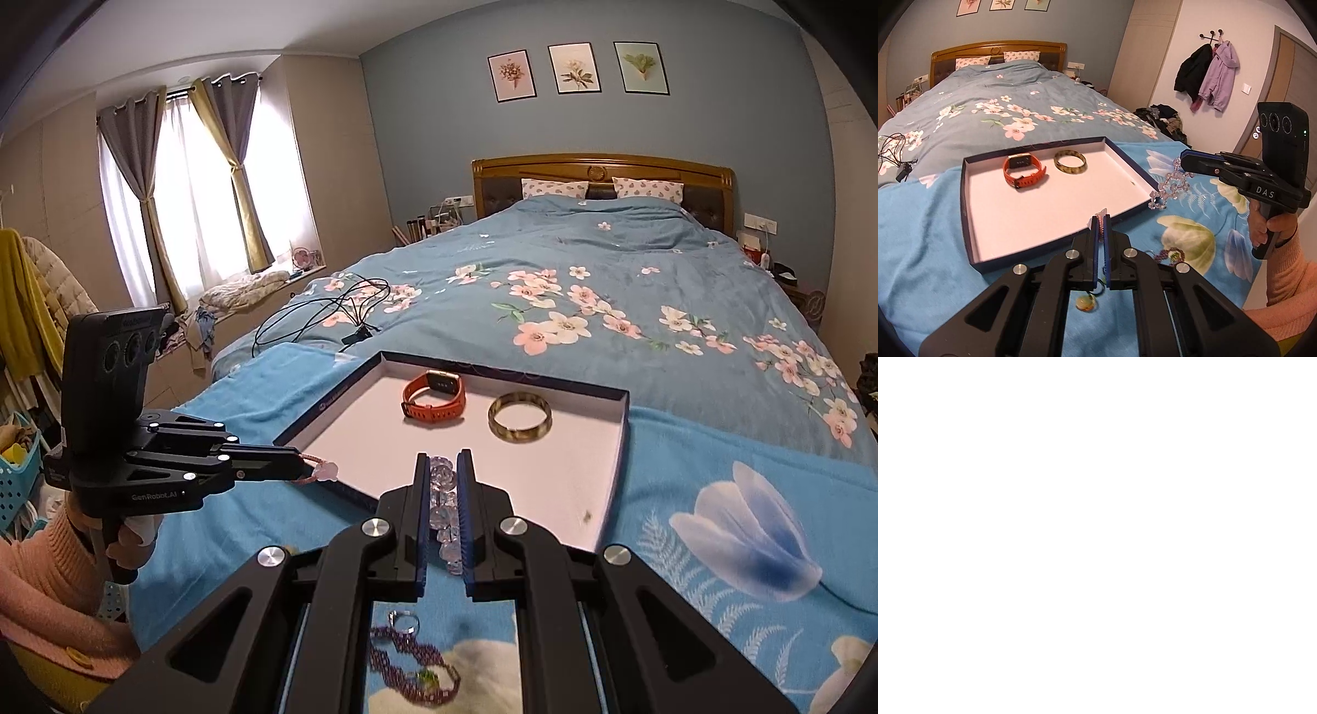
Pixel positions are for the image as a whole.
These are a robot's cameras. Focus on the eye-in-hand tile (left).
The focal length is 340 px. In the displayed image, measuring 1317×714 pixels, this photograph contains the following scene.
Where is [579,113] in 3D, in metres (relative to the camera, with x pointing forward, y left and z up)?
(1.508, -0.882, 1.706)

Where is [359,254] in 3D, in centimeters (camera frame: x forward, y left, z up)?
(266.1, 69.6, 107.0)

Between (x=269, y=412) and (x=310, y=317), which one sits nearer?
(x=269, y=412)

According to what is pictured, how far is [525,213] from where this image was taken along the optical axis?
5.451 ft

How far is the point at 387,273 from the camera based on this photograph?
1.194m

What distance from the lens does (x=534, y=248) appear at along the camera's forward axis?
1.006 metres

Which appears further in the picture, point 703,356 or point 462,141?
point 462,141

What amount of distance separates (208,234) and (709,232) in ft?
10.498

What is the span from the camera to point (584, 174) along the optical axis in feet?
5.512

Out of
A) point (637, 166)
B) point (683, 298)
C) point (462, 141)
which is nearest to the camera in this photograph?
point (683, 298)

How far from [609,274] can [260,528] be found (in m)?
0.970

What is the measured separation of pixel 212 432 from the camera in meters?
0.186

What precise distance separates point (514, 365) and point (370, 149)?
2.838 m

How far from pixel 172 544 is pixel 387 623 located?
9.45 inches

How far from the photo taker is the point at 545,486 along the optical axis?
25.1 cm

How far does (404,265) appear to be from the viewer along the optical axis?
122.8 centimetres

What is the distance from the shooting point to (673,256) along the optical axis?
973 millimetres
